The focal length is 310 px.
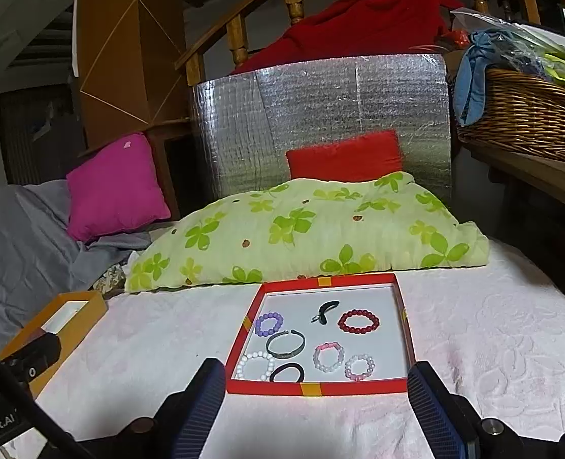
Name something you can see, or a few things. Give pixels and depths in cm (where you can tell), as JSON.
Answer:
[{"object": "orange box", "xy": [98, 307], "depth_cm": 68.3}, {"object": "wicker basket", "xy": [522, 120], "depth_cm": 56.4}, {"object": "black hair clip", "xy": [326, 308], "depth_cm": 53.8}, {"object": "grey bangle", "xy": [286, 344]}, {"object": "red tray", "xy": [403, 318], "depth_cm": 45.6}, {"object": "green floral pillow", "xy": [309, 237], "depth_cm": 67.4}]

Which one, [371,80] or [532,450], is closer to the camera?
[532,450]

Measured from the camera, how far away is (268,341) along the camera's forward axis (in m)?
0.484

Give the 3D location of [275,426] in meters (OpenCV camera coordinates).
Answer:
(-0.014, 0.241, 0.331)

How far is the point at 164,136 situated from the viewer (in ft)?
3.715

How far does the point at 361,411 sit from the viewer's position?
1.073ft

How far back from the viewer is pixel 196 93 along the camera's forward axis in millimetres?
1196

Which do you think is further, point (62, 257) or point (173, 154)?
point (173, 154)

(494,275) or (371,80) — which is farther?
(371,80)

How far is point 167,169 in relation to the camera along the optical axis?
3.781 feet

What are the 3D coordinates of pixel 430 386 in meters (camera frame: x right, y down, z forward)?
(0.050, 0.052, 0.087)

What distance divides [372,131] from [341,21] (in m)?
0.452

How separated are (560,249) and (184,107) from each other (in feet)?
5.000

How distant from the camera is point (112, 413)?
37.9 cm

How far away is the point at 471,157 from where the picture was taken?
1009mm

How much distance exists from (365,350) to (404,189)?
547mm

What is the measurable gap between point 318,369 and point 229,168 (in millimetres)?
1033

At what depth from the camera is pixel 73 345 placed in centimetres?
57.3
